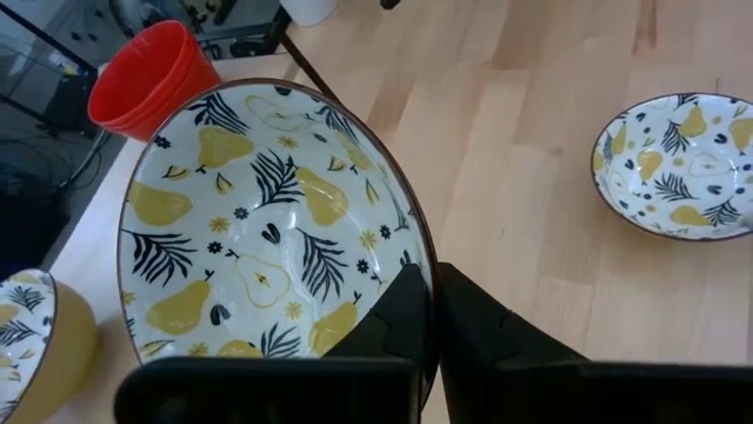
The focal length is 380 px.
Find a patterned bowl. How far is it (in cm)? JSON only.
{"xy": [673, 152], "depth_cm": 31.6}
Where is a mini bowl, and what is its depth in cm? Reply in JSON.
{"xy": [32, 304], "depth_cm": 30.4}
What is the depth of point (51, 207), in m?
2.29
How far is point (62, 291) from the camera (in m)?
0.28
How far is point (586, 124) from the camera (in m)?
0.38
